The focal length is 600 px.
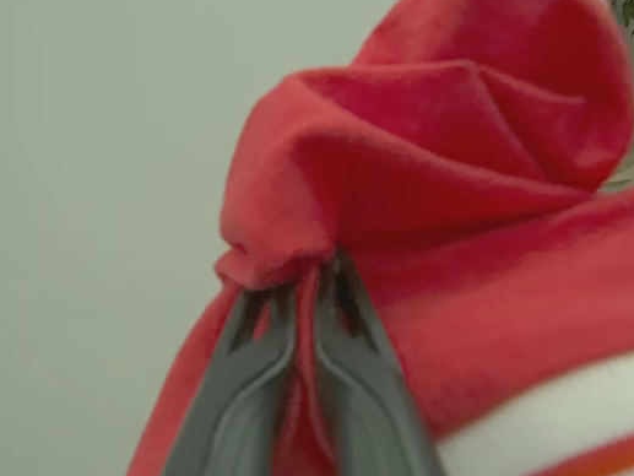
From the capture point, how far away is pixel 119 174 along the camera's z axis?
0.551m

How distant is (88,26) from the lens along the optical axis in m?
0.545

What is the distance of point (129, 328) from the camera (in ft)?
1.779

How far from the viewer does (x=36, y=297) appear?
49.0cm

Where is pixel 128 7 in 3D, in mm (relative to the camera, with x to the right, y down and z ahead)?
(-185, -226, 572)

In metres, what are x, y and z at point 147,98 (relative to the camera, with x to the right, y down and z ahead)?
(-0.167, -0.138, 0.579)

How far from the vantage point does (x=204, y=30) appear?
62.4 cm

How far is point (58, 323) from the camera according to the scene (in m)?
0.500

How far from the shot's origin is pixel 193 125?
61.1 centimetres

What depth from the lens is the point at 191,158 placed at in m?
0.603

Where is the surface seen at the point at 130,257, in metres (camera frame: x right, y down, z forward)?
(-0.173, 0.017, 0.548)

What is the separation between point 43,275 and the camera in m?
0.495

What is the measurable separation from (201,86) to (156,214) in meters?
0.150
